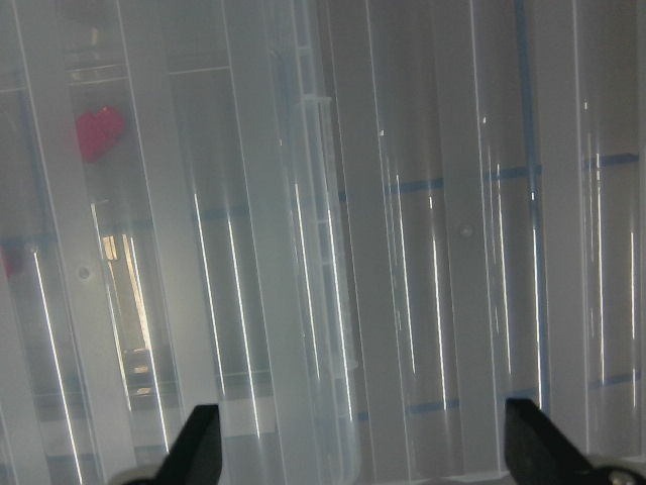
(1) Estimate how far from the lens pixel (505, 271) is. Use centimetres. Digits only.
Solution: 49.2
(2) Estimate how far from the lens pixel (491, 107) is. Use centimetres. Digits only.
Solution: 46.8
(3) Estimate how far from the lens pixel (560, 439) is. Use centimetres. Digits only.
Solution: 12.1
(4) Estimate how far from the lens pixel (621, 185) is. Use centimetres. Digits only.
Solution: 48.4
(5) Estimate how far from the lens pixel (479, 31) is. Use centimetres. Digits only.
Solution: 45.7
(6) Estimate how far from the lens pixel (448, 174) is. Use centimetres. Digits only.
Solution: 47.7
